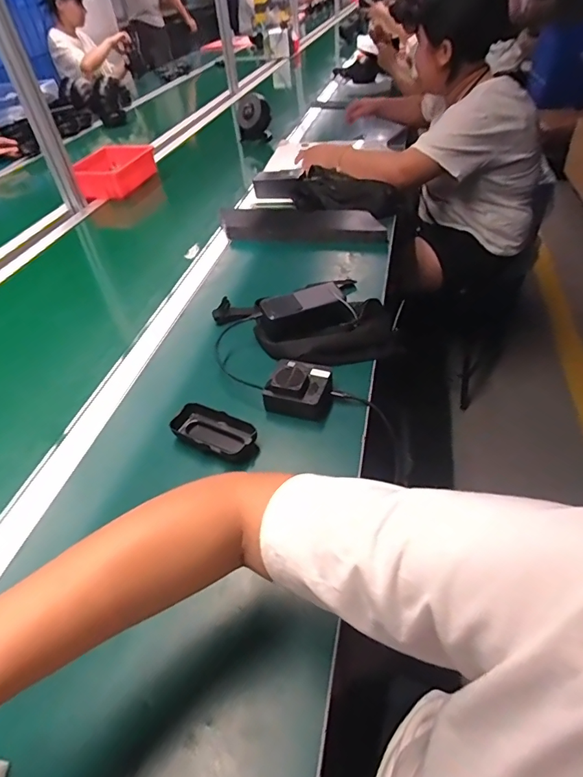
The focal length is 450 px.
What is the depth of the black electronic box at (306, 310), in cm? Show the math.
Edges: (259, 324), (346, 300)
True span ≈ 14.1 cm
Apparent span = √((346 − 259)² + (324 − 300)²) = 90 px
Distance = focal length × true span ÷ apparent span = 450 × 14.1 ÷ 90 = 70.5 cm
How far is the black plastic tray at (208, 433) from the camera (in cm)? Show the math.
Edges: (175, 416), (258, 452)
True span ≈ 11.4 cm
Apparent span = √((258 − 175)² + (452 − 416)²) = 90 px
Distance = focal length × true span ÷ apparent span = 450 × 11.4 ÷ 90 = 57.0 cm
